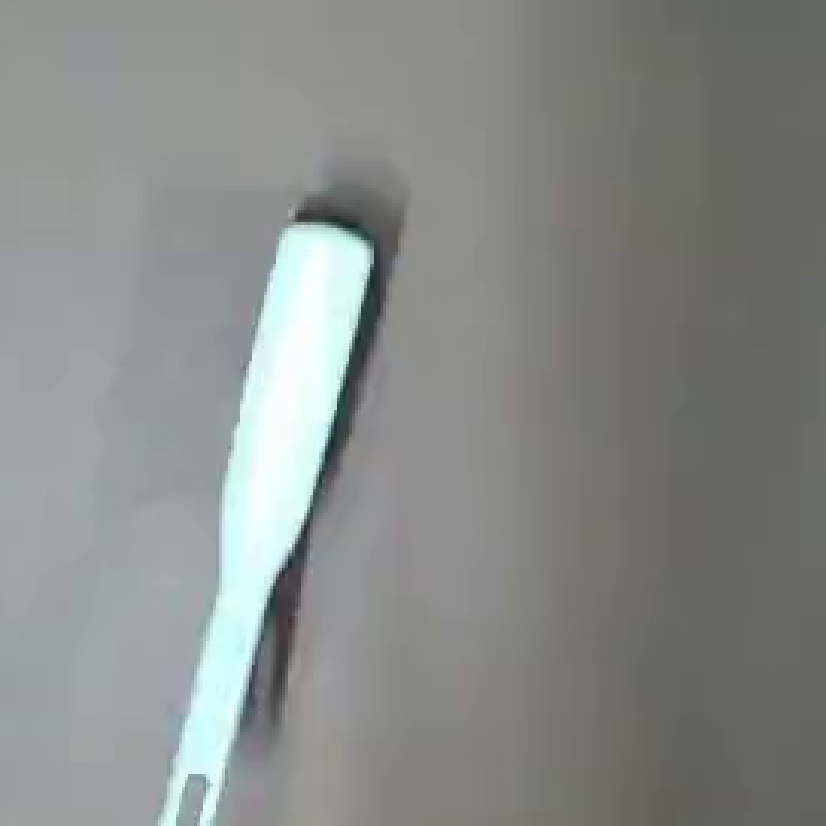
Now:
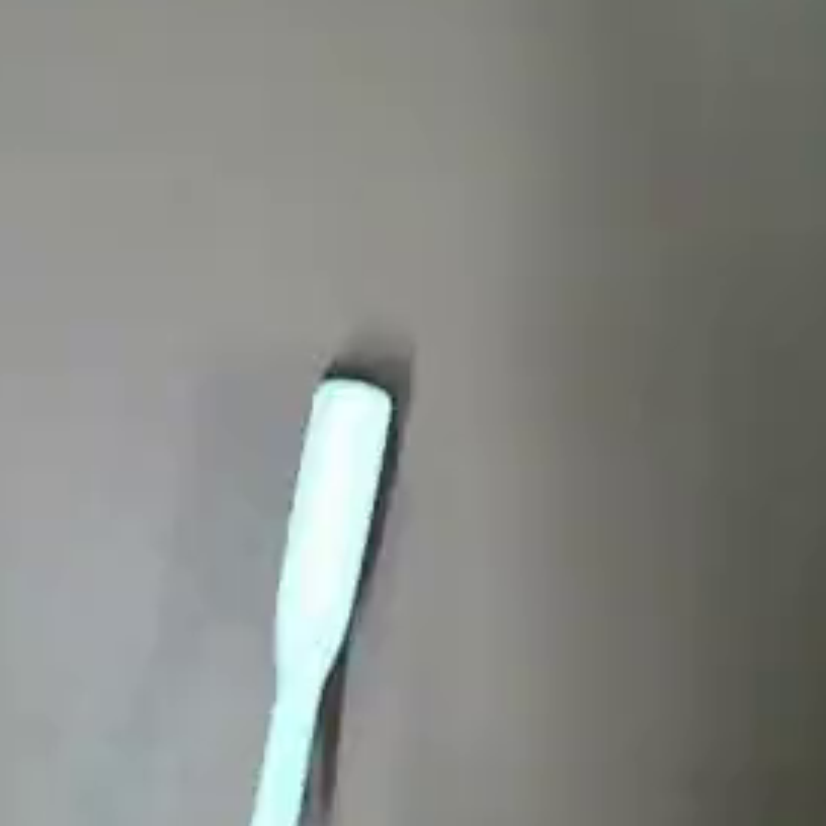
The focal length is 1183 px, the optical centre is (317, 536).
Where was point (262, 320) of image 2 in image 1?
[226, 141]
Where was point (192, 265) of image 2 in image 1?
[145, 67]
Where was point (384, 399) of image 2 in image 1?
[364, 249]
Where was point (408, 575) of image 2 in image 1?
[382, 458]
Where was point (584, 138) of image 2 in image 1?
out of view
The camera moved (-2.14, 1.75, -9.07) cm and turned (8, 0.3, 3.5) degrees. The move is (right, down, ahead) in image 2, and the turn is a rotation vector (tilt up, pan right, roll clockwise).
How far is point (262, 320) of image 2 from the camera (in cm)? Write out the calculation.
Match in image 1: (226, 141)
Lens distortion: small
With the camera's turn undone = (226, 141) rotated by (-8, -0.3, -3.5) degrees = (205, 323)
Parallax in x = 205 - 262 = -57 px
Pixels from centre = 205 - 317 = -112 px
Depth = (focal length * move right - pixels from centre * move ahead) / parallax = (1183 * (-2.14) - (-112) * (-9.07)) / (-57) = (-2531.62 - 1015.84) / (-57) = -3547.46 / (-57) = 62.2 cm
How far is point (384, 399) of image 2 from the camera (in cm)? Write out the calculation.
Match in image 1: (364, 249)
Lens distortion: small
With the camera's turn undone = (364, 249) rotated by (-8, -0.3, -3.5) degrees = (345, 417)
Parallax in x = 345 - 384 = -39 px
Pixels from centre = 345 - 317 = 28 px
Depth = (focal length * move right - pixels from centre * move ahead) / parallax = (1183 * (-2.14) - 28 * (-9.07)) / (-39) = (-2531.62 - (-253.96)) / (-39) = -2277.66 / (-39) = 58.4 cm
